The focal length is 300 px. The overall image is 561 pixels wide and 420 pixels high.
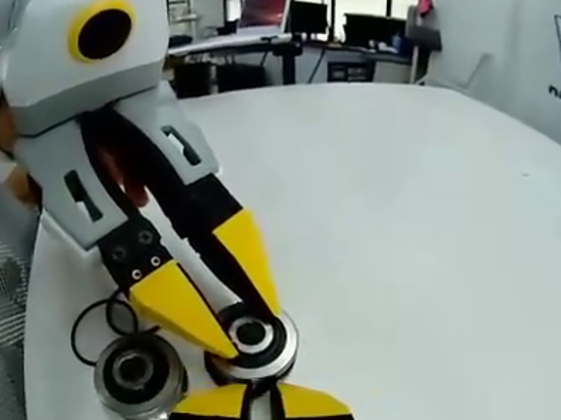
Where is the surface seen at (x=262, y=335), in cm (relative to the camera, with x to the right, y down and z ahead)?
(-0.7, 5.4, 12.1)

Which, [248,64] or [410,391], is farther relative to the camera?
[248,64]

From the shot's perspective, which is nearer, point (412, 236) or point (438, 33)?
point (412, 236)

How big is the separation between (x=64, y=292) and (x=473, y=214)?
0.341 meters

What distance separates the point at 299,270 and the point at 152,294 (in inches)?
3.99

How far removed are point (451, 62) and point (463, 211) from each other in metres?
2.039

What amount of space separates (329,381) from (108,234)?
0.381 ft

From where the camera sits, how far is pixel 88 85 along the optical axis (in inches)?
3.51

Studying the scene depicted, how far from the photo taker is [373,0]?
2482 millimetres

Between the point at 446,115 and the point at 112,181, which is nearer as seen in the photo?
the point at 112,181

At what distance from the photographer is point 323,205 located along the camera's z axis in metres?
0.240

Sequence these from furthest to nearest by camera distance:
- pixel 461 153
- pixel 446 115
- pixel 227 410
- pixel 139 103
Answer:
pixel 446 115 > pixel 461 153 > pixel 139 103 > pixel 227 410

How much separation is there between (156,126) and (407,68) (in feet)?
7.659

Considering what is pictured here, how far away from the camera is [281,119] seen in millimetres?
413

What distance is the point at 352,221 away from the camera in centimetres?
22.5

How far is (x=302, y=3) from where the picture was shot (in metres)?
2.011

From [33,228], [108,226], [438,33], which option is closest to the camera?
[108,226]

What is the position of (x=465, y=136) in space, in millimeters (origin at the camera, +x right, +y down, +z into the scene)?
(318, -133, 438)

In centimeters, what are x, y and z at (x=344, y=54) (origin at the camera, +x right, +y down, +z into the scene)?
(42.8, -102.4, 175.0)

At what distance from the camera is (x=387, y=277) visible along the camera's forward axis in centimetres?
17.9

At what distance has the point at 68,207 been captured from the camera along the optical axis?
3.69 inches

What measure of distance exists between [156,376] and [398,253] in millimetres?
169

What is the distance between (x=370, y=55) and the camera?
5.827 feet
